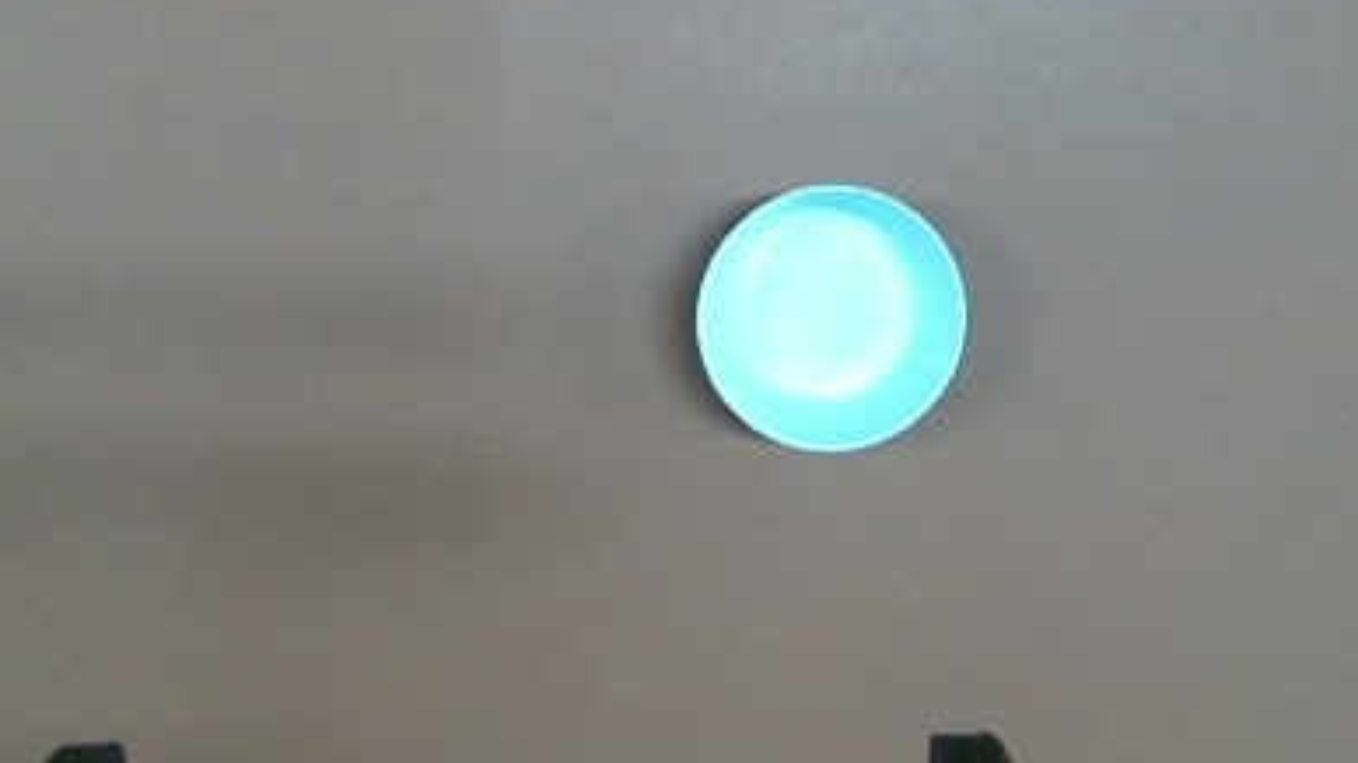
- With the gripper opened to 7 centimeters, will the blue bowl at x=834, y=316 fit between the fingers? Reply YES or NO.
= NO
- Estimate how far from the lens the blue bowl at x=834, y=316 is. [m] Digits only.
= 0.640
